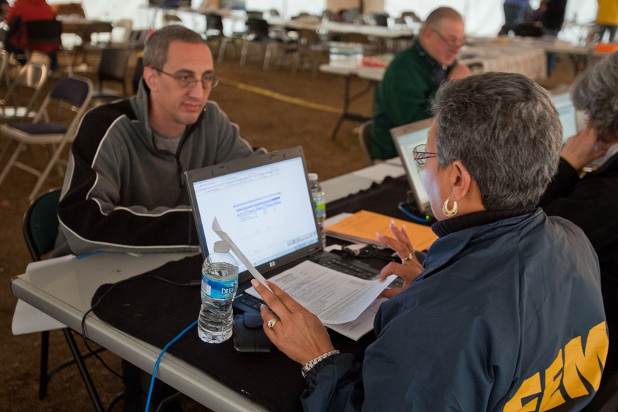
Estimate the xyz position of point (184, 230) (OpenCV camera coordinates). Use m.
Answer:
(-0.37, 0.07, 1.80)

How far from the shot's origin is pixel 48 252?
6.74ft

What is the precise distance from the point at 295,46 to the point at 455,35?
293 inches

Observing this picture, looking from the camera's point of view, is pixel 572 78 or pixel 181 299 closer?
pixel 181 299

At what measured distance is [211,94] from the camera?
27.1ft

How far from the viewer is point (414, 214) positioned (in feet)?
7.31

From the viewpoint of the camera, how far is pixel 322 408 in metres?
1.07

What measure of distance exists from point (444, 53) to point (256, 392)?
2813 mm

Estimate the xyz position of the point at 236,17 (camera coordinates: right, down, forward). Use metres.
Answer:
(-1.33, -3.48, 11.09)

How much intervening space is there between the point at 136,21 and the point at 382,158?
11.2 metres

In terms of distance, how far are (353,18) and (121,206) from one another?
1000 cm

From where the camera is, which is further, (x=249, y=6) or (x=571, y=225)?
(x=249, y=6)

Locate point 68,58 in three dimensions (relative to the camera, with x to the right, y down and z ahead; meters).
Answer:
(-3.44, -2.11, 8.68)

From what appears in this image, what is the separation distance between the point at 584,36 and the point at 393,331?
13.6 meters

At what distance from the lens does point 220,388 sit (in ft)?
3.86

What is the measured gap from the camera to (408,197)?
230 centimetres

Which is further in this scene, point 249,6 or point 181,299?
point 249,6

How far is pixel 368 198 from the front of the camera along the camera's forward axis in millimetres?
2377

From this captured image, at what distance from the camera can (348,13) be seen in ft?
36.9

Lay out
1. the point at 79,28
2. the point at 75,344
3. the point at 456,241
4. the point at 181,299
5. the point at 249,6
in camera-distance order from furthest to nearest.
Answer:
the point at 249,6 → the point at 79,28 → the point at 75,344 → the point at 181,299 → the point at 456,241

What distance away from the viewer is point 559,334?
39.8 inches

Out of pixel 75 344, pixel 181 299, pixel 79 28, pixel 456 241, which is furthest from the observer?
pixel 79 28

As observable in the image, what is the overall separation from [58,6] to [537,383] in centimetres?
1153
